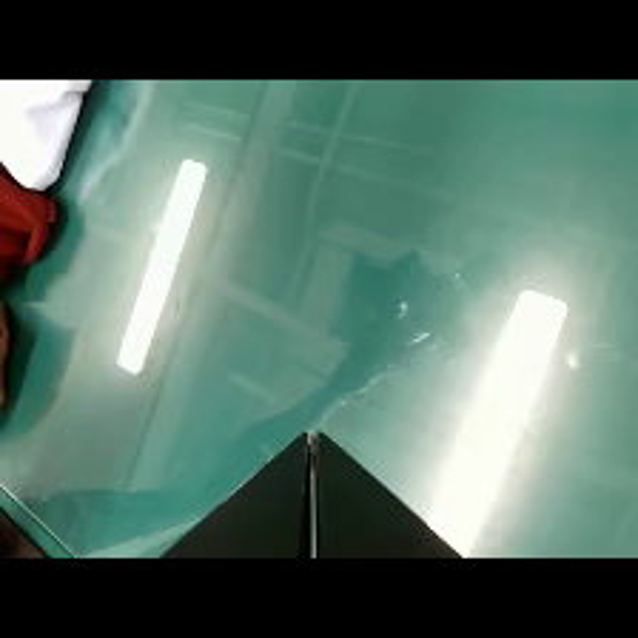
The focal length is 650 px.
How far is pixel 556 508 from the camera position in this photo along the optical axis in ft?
1.219

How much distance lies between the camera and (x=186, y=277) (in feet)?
1.875

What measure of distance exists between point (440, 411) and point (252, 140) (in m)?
0.273

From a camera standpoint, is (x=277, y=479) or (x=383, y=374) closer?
(x=277, y=479)

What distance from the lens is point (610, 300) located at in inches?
14.33

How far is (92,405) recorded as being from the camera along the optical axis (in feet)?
2.091

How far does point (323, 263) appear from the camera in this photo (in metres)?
0.484

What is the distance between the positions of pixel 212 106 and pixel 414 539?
52.7 cm

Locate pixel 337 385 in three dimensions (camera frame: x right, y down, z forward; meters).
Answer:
(0.044, 0.023, 0.469)

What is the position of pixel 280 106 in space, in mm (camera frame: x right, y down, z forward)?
(3, -198, 522)

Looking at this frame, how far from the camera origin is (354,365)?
0.461 m

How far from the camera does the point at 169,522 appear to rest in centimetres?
56.2

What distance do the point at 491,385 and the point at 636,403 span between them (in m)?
0.078

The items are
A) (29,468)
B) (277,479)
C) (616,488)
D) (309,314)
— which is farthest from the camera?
(29,468)

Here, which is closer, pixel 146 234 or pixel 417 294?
pixel 417 294

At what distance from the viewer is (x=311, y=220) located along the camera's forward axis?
1.619 ft

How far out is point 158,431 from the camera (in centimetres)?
57.9

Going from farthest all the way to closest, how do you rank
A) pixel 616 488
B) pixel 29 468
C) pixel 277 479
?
pixel 29 468
pixel 616 488
pixel 277 479

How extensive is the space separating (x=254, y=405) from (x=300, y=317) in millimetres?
80

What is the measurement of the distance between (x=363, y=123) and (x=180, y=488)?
0.327m

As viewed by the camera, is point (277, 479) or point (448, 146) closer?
point (277, 479)

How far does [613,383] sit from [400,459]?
0.453ft

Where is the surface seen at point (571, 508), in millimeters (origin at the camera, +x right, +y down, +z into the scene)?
(165, 86, 367)
